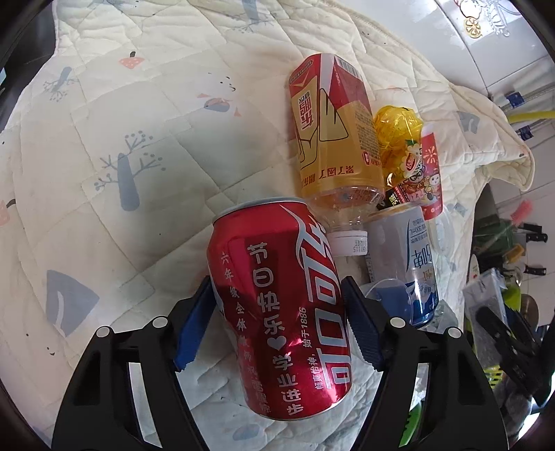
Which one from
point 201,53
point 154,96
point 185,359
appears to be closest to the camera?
point 185,359

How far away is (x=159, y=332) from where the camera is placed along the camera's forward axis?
2.58 inches

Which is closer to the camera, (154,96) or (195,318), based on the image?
(195,318)

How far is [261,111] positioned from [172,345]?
0.190 meters

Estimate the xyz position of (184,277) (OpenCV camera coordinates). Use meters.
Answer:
(-0.058, 0.033, 0.119)

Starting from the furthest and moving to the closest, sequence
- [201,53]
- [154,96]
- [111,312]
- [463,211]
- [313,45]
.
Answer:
1. [463,211]
2. [313,45]
3. [201,53]
4. [154,96]
5. [111,312]

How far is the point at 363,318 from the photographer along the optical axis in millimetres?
81

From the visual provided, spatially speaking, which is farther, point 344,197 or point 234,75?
point 234,75

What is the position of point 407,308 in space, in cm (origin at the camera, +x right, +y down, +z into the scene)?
(10.5, 6.9, 14.3)

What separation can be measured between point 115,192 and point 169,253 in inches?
2.20

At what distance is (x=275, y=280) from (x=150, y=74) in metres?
0.203

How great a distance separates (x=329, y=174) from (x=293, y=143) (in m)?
0.070

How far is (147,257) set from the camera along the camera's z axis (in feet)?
0.364

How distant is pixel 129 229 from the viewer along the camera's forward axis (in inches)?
4.28

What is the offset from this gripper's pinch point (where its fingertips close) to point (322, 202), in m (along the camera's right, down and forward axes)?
(0.029, -0.050, 0.011)

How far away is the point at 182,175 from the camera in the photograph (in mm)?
133

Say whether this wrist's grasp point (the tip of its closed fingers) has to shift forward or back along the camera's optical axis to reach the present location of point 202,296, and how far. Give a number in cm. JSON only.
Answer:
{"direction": "back", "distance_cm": 3.7}

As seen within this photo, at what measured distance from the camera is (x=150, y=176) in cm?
12.2

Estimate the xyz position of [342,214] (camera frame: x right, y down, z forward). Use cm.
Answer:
(4.3, -0.7, 14.1)

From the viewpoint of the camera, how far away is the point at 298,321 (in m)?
0.078

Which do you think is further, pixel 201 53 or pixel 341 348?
pixel 201 53

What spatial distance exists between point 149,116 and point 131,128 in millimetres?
18

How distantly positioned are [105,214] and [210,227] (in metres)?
0.073

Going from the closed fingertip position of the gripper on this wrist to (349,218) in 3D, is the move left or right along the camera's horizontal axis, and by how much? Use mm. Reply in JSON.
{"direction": "right", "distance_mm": 48}

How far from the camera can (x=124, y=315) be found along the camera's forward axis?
9.5 cm

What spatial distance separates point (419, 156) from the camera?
167mm

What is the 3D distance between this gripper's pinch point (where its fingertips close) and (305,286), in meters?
0.050
